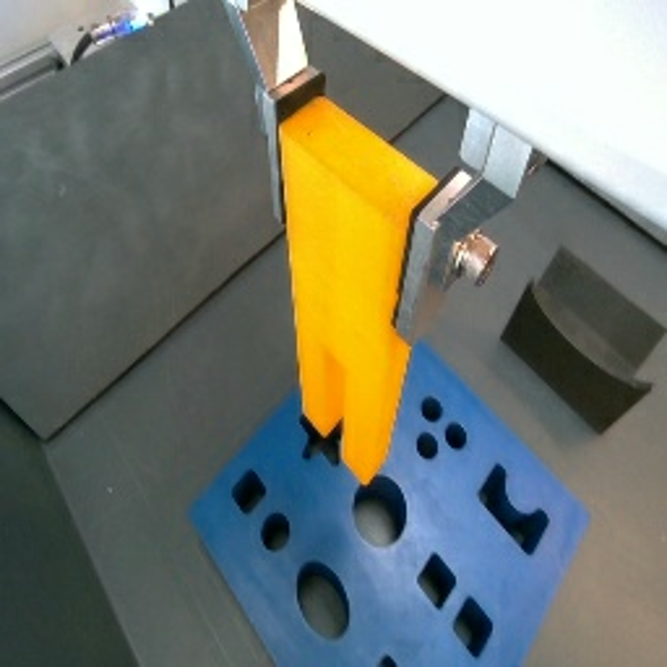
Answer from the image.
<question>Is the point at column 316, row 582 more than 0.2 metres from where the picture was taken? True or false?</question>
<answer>True.</answer>
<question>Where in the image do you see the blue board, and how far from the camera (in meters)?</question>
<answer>column 248, row 478, 0.34 metres</answer>
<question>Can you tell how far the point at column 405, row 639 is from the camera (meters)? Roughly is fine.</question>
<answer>0.28</answer>
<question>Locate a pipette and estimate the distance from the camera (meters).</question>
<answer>Not found.</answer>
